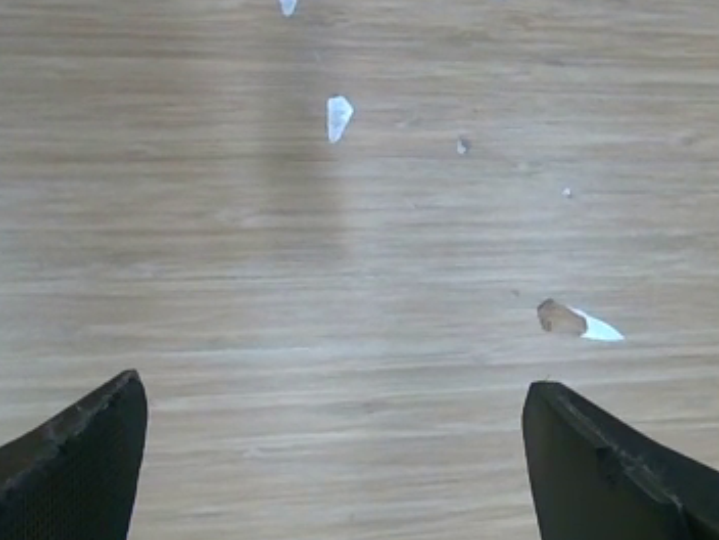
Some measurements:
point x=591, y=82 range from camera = 297 mm
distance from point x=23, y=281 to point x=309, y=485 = 130 mm
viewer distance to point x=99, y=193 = 274 mm
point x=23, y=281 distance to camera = 275 mm
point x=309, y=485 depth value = 310 mm
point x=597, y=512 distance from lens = 108 mm
